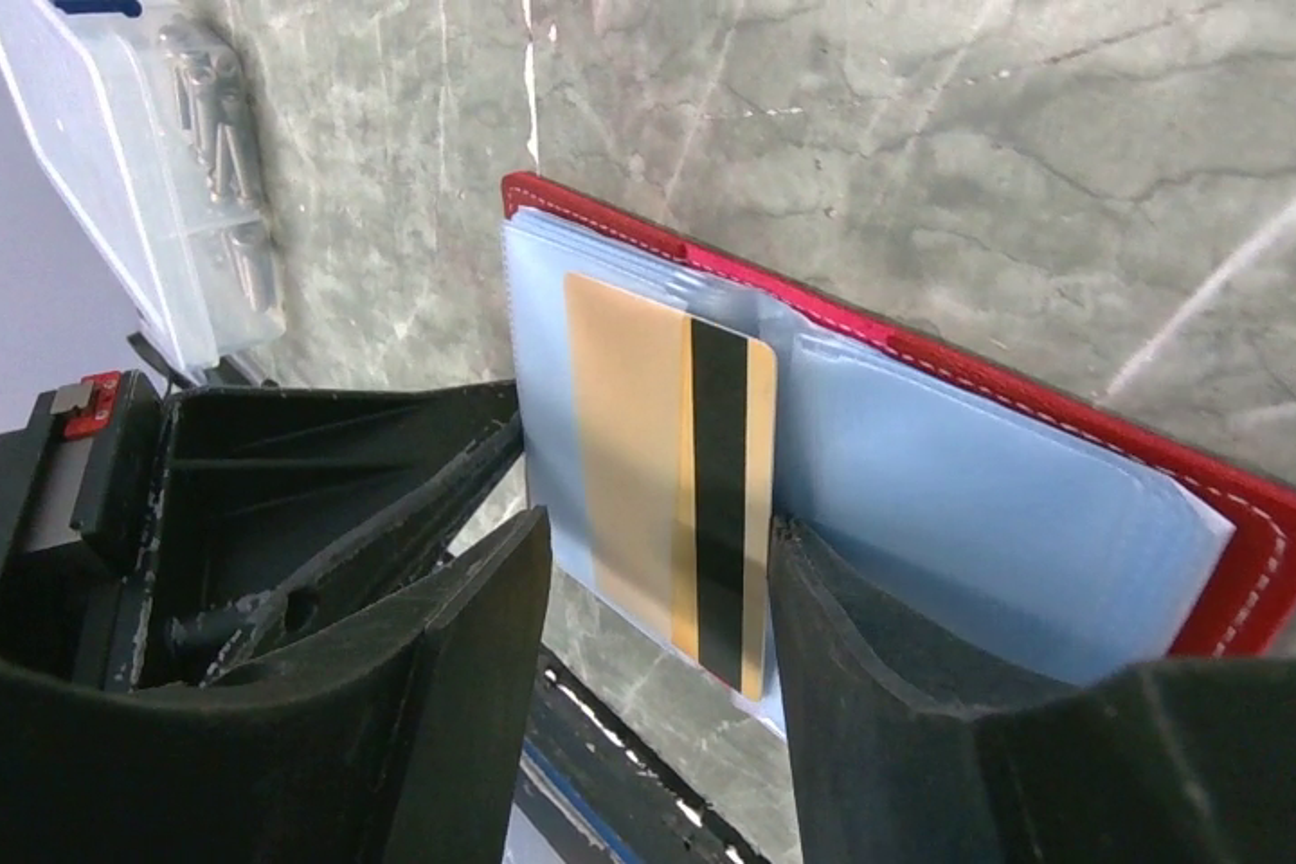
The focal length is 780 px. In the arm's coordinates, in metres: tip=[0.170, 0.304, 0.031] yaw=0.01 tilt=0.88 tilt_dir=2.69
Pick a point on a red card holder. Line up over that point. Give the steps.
Red card holder: pixel (1284, 531)
Going straight down, the gripper lands at: (694, 505)
Offset right in the picture: about 0.087 m
Offset up in the picture: about 0.034 m, after correcting for the viewing angle (in raw pixels, the point is below the landing spot)
Picture right, in the arm's axes = (cos(yaw), sin(yaw)) = (cos(0.01), sin(0.01)) = (1.000, 0.010)
Picture up, in the arm's axes = (-sin(yaw), cos(yaw)) = (-0.010, 1.000)
Move = offset right * picture right + offset up * picture up = 0.087 * (1.000, 0.010) + 0.034 * (-0.010, 1.000) = (0.087, 0.035) m
Goal = tip + move = (0.170, 0.304) + (0.087, 0.035) = (0.257, 0.339) m
Distance to move = sqrt(0.087^2 + 0.035^2) = 0.094 m
Lined up before moving (within 0.02 m)? 0.094 >= 0.02, so no
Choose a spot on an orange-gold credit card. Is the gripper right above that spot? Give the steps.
Orange-gold credit card: pixel (674, 378)
Going straight down, the gripper lands at: (694, 505)
Offset right in the picture: about -0.005 m
Offset up in the picture: about 0.026 m
Picture right, in the arm's axes = (cos(yaw), sin(yaw)) = (cos(0.01), sin(0.01)) = (1.000, 0.010)
Picture up, in the arm's axes = (-sin(yaw), cos(yaw)) = (-0.010, 1.000)
Move = offset right * picture right + offset up * picture up = -0.005 * (1.000, 0.010) + 0.026 * (-0.010, 1.000) = (-0.005, 0.026) m
Goal = tip + move = (0.170, 0.304) + (-0.005, 0.026) = (0.165, 0.330) m
Distance to move = sqrt((-0.005)^2 + 0.026^2) = 0.026 m
Lined up (within 0.02 m)? 0.026 >= 0.02, so no
